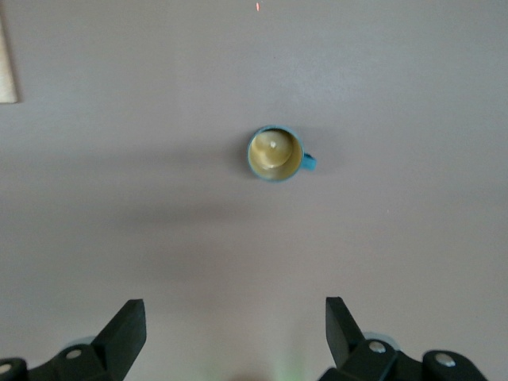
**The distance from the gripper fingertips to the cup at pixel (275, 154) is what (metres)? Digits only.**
0.391

